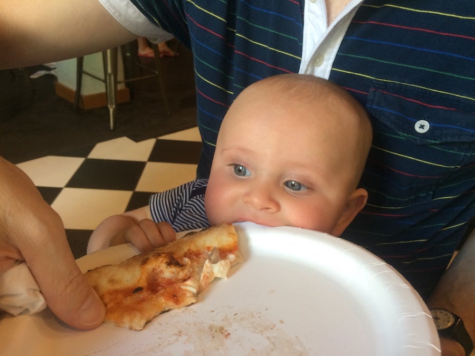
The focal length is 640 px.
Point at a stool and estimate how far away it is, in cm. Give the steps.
Position in the image: (113, 76)
Edges: (76, 80), (161, 73)
Span in the image = sqrt((161 - 76)**2 + (80 - 73)**2) = 85 px
Physical span ~ 42.5 cm
Depth = focal length * physical span / span in the image = 640 * 42.5 / 85 = 320.0 cm
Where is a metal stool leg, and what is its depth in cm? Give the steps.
Position in the image: (111, 81)
Edges: (110, 49), (112, 128)
Span in the image = sqrt((112 - 110)**2 + (128 - 49)**2) = 79 px
Physical span ~ 39.0 cm
Depth = focal length * physical span / span in the image = 640 * 39.0 / 79 = 315.9 cm
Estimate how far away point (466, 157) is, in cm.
135.1
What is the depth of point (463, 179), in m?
1.39
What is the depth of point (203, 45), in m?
1.45
